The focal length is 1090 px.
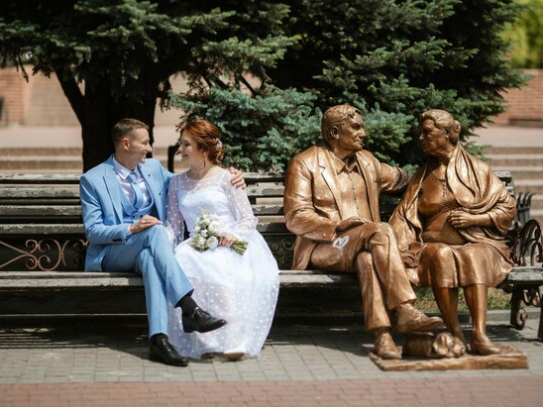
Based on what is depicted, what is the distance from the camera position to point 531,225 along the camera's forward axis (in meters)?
7.51

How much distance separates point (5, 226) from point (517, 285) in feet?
11.5

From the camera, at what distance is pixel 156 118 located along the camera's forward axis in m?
27.4

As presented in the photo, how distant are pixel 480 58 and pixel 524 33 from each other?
24.1 meters

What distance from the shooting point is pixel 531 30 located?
32.9m

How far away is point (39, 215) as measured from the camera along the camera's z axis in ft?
25.1

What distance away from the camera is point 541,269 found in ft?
23.3

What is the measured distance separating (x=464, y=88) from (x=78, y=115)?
361 cm

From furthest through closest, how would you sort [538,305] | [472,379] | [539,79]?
[539,79], [538,305], [472,379]

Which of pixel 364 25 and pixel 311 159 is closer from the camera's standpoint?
pixel 311 159

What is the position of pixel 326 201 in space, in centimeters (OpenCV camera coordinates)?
(37, -1, 724)

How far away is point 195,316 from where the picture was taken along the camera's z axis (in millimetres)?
6525

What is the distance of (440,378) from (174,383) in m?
1.52

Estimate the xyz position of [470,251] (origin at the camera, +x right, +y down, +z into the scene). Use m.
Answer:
(1.25, 0.30, 6.84)

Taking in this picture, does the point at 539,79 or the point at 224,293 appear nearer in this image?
the point at 224,293

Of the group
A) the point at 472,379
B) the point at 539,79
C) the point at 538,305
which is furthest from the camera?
the point at 539,79

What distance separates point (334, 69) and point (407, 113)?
0.72m

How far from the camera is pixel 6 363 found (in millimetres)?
6558

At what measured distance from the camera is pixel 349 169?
7.39 meters

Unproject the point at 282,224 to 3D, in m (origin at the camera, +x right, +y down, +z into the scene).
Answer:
(0.08, 0.15, 7.75)

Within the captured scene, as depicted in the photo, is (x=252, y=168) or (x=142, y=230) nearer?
(x=142, y=230)

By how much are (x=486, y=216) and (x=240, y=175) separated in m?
1.64

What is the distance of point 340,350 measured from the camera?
6.96 meters
